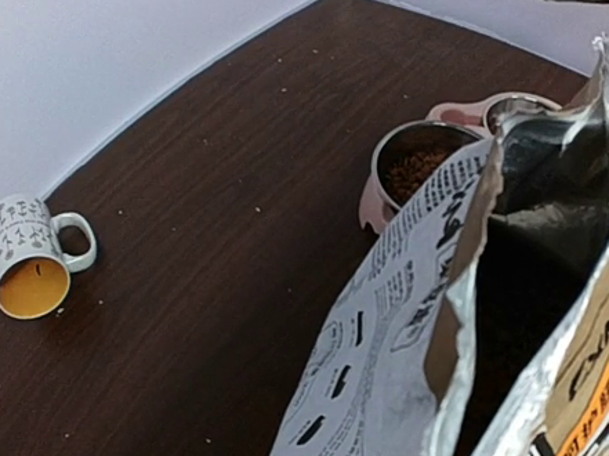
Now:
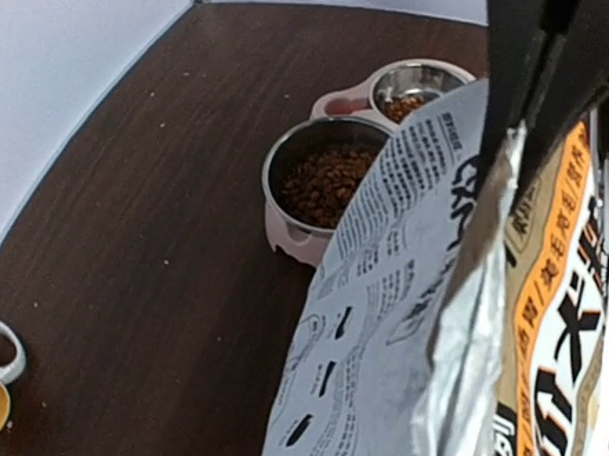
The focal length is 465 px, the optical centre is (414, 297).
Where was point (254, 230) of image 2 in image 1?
[349, 203]
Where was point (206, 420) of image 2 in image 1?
[255, 359]
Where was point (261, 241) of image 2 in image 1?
[353, 215]
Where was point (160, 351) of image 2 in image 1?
[230, 286]
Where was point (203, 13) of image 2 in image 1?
[341, 1]
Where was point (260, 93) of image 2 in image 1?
[381, 87]
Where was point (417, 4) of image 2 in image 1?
[541, 47]
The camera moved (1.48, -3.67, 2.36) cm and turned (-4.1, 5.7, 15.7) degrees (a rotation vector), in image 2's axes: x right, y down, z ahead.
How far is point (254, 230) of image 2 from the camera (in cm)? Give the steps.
Same point in image 1: (349, 203)
Lens distortion: too large to triangulate
Depth by eye: about 45.2 cm
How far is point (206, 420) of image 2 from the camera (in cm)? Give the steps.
Same point in image 1: (255, 359)
Lens distortion: too large to triangulate
Depth by eye: about 36.5 cm
